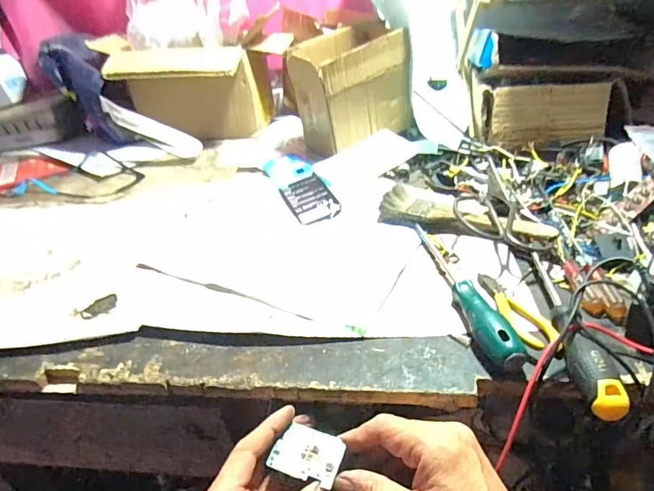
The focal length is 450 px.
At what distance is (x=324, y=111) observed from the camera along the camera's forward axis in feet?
1.989

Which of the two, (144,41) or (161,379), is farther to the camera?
(144,41)

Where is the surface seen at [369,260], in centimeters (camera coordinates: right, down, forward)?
(4.5, 1.6, 46.7)

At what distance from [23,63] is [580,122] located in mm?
926

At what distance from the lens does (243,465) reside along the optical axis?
304 mm

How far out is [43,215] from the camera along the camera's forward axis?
25.35 inches

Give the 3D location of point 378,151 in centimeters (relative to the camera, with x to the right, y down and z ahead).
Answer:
(7.4, -13.4, 63.8)

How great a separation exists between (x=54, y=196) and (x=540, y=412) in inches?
27.62

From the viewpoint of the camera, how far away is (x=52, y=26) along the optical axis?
0.809m

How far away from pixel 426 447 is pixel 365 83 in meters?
0.476

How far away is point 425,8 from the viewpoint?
76.1cm

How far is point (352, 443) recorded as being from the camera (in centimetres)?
32.6

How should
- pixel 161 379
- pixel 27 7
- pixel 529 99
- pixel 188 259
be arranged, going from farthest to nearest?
pixel 27 7
pixel 529 99
pixel 188 259
pixel 161 379

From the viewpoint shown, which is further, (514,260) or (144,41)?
(144,41)

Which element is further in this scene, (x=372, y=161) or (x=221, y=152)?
(x=221, y=152)

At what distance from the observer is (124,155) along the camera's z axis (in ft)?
2.348

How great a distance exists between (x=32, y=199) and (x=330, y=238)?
47.7 cm

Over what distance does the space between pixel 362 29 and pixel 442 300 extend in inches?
18.02

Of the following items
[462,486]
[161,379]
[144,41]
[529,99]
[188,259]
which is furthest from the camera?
[144,41]

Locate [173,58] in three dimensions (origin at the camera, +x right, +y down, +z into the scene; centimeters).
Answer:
(-24.4, -29.8, 72.4)

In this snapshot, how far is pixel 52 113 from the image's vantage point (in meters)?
0.805

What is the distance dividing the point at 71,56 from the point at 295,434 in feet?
2.237

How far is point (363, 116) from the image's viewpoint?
635 millimetres
